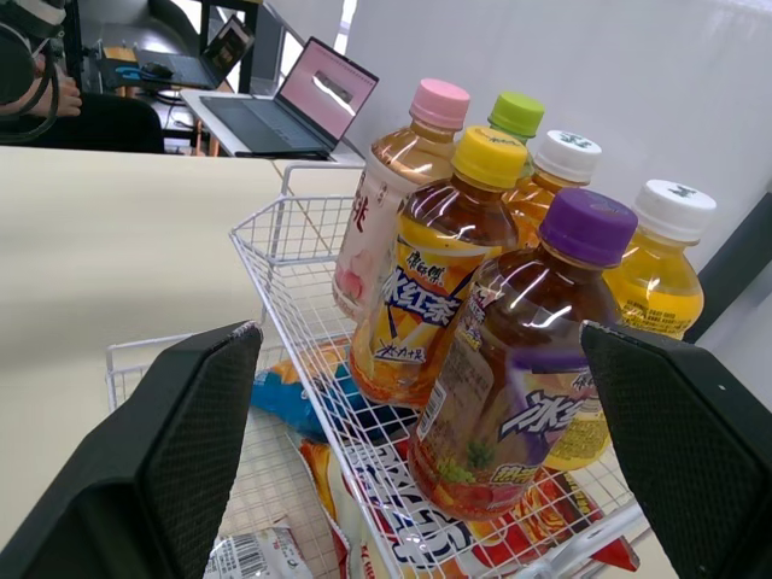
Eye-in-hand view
Q1. Advising a photographer using on-camera flash on two matching objects: which risks being underexposed, the laptop or the yellow cap located at (489, 156)?
A1. the laptop

Q2. If the camera photo were rotated 180 degrees, which side of the yellow cap located at (489, 156) would the laptop appear on: left or right?
A2. right

Q3. If the photo is flipped horizontally, on which side of the laptop would the yellow cap located at (489, 156) appear: right or left?
A3. left

